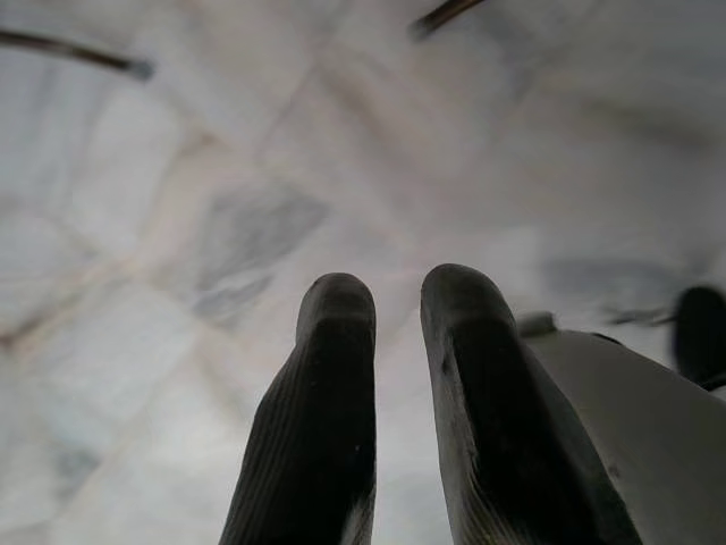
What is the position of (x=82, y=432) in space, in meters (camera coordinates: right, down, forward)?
(-0.478, 0.274, 0.798)

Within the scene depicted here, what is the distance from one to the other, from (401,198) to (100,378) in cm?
58.4

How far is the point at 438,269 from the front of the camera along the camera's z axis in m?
0.095

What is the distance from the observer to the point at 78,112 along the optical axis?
2.586 feet

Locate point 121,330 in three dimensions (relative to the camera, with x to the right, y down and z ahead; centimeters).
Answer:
(-39.9, 9.9, 77.4)

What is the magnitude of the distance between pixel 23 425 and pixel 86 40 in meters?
0.667

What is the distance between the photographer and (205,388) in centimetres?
73.9

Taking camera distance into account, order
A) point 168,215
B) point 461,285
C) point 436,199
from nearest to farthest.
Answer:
point 461,285 < point 436,199 < point 168,215

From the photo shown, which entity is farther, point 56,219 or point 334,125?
point 56,219

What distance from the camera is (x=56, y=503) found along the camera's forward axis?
0.811 m

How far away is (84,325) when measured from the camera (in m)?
0.789

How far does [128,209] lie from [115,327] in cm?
19.6

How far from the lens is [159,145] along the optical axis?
76.0cm

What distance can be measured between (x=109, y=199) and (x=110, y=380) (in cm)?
30.2

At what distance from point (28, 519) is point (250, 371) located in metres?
0.501

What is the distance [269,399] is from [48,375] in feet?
2.968

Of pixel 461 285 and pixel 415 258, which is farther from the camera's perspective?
pixel 415 258

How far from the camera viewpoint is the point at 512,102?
0.634 meters

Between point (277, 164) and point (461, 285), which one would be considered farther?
point (277, 164)

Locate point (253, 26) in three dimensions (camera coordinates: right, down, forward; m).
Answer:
(-0.171, -0.379, 0.727)

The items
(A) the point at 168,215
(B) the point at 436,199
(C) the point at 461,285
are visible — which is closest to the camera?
(C) the point at 461,285

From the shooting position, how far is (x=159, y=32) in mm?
770

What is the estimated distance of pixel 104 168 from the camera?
2.552 feet
